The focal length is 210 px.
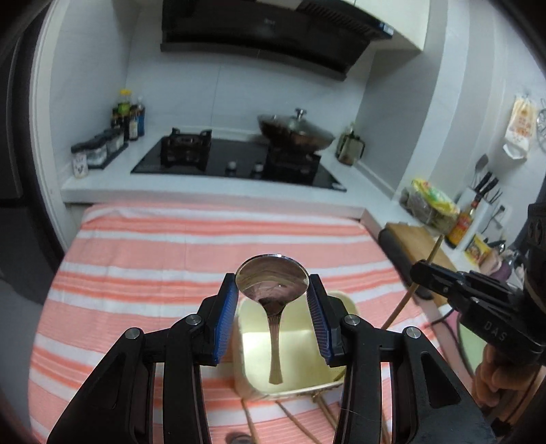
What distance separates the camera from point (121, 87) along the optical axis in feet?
2.066

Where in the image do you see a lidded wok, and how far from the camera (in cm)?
[297, 132], 64.6 cm

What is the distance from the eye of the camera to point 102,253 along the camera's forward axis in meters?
0.353

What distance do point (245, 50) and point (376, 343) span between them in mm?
1032

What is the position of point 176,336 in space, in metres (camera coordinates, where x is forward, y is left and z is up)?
(0.065, 0.035, -0.041)

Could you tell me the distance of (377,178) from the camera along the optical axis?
888 mm

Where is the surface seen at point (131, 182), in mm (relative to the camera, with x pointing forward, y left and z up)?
(498, 400, 125)

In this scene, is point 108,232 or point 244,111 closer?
point 108,232

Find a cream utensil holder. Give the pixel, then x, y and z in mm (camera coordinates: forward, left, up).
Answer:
(290, 362), at (290, -32, -222)

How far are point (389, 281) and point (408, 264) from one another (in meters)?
0.075

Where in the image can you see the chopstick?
(403, 301)

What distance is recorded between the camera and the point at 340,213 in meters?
0.667

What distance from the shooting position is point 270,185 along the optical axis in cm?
63.7

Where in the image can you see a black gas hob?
[239,161]

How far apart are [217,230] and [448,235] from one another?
2.820 ft

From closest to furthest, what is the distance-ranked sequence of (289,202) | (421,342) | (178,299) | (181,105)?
(421,342), (178,299), (289,202), (181,105)

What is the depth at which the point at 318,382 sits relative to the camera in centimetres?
26.6

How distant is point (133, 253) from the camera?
15.02 inches

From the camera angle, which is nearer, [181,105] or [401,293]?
[401,293]

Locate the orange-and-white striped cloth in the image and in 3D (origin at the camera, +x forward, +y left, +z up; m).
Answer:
[171,260], at (0.399, 0.207, -0.071)

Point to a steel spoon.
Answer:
[273,283]

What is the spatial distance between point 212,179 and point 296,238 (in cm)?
29.3

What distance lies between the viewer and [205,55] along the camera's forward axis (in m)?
0.699
